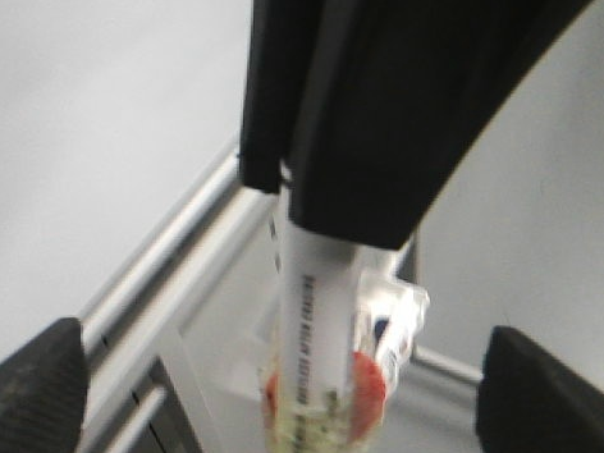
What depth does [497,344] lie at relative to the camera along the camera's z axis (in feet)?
0.36

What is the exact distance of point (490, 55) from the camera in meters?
0.09

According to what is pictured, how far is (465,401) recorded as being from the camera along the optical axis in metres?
1.18

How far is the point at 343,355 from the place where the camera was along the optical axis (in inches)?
4.56

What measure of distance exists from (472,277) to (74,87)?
4.070ft

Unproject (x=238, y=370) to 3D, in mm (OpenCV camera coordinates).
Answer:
(-51, 114, 510)

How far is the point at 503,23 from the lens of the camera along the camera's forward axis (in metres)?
0.09

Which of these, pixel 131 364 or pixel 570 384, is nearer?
pixel 570 384

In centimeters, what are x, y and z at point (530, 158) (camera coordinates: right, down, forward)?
(58.2, -17.6, 162.4)

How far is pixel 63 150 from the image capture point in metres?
0.27

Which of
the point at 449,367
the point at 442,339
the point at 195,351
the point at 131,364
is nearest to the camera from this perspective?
the point at 131,364

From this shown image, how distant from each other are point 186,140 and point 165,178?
25 millimetres

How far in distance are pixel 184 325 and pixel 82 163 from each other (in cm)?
16.1

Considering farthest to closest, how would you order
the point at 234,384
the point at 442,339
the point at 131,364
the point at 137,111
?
the point at 442,339 → the point at 234,384 → the point at 131,364 → the point at 137,111

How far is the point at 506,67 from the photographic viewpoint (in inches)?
3.58

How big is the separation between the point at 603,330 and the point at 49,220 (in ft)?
4.09

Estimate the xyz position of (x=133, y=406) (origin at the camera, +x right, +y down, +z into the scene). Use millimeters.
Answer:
(-103, 110, 394)

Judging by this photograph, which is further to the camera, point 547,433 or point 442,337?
point 442,337

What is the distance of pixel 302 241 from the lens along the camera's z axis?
103mm

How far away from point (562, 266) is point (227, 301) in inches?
44.39

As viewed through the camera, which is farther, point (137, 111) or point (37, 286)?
point (137, 111)

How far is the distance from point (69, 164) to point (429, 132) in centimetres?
22.4

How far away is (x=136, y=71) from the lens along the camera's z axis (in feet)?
0.98
